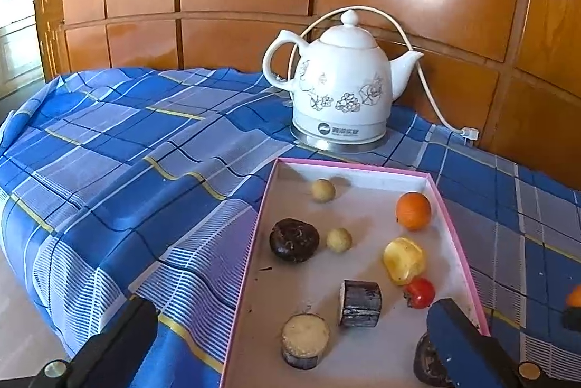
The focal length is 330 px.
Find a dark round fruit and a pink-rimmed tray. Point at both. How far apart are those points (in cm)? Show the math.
Dark round fruit: pixel (294, 240), depth ≈ 28.0 cm
Pink-rimmed tray: pixel (457, 256), depth ≈ 27.2 cm
Difference across the image ≈ 15.3 cm
Depth difference = 28.0 - 27.2 = 0.8 cm
Total distance = √(difference across the image² + depth difference²) = √(15.3² + 0.8²) = 15.3 cm
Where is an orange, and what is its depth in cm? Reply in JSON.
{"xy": [413, 210], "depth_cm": 31.3}
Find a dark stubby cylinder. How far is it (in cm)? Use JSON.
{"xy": [361, 304], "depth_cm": 21.9}
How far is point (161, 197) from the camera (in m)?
0.330
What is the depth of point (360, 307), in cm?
21.8
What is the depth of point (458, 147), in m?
0.506
